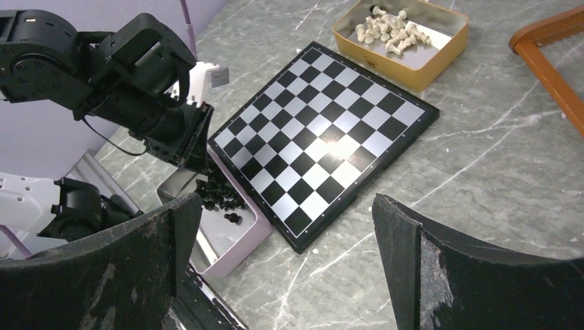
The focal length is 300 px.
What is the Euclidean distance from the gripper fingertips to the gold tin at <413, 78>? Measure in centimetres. Close to 36.6 cm.
